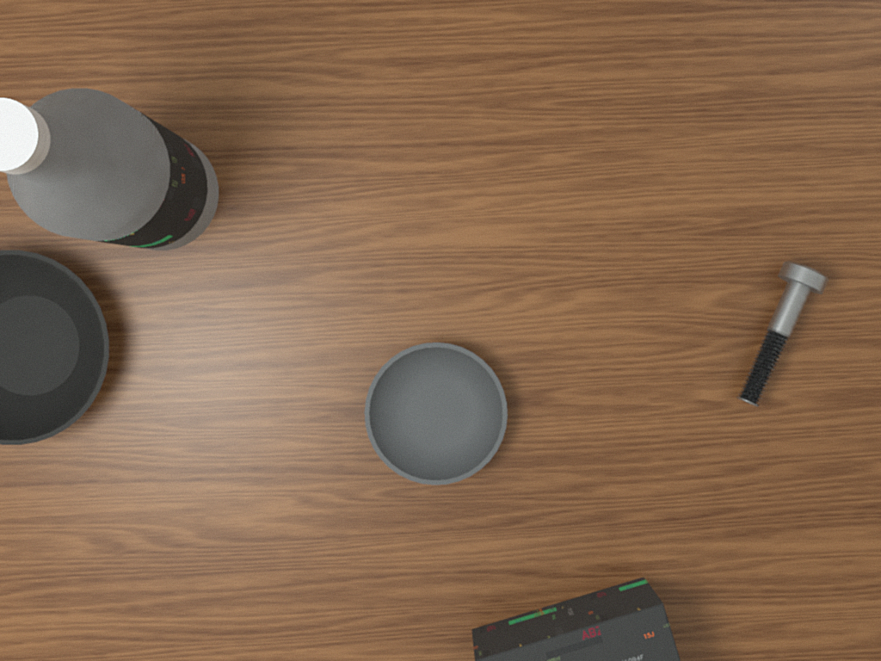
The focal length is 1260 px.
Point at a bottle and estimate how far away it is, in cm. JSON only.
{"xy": [105, 171], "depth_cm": 60.5}
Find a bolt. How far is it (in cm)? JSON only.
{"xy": [782, 324], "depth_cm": 80.6}
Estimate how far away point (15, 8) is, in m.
0.822
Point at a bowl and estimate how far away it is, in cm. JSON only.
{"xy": [435, 413], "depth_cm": 82.6}
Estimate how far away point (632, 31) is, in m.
0.823
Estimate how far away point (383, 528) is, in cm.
83.2
